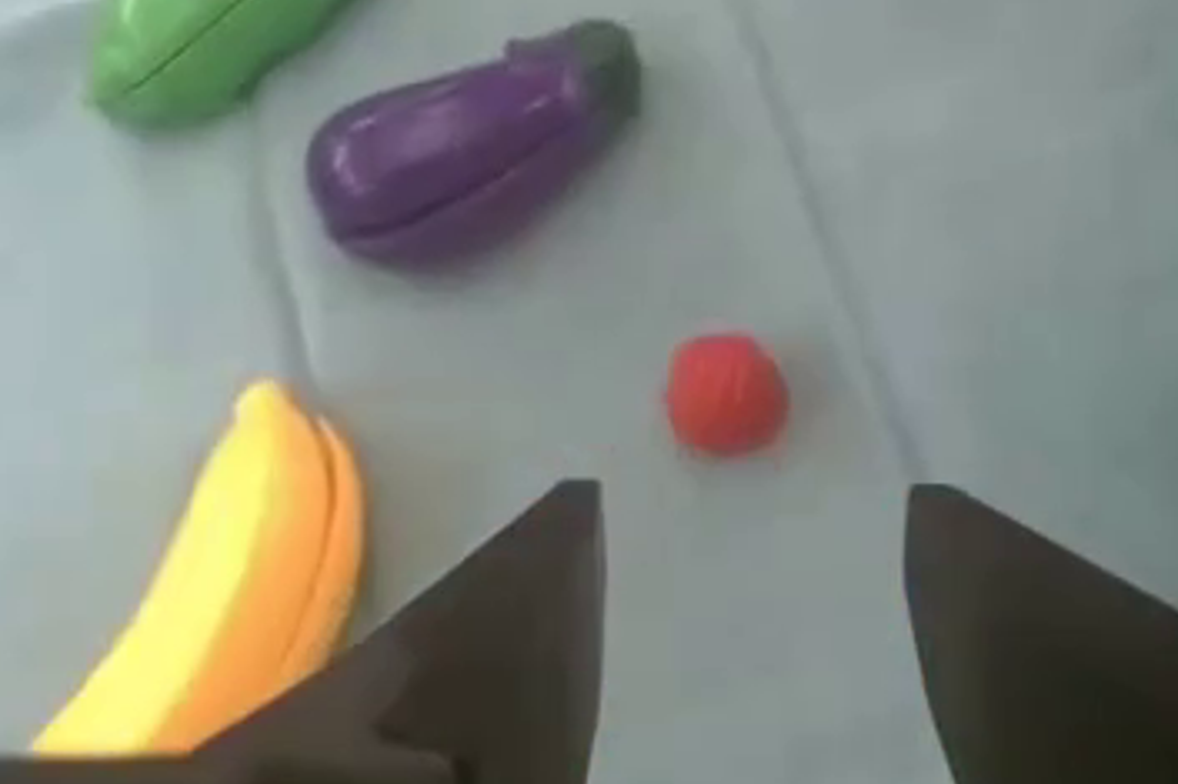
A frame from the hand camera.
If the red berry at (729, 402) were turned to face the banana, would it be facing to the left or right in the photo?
left
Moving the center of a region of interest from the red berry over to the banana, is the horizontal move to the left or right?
left
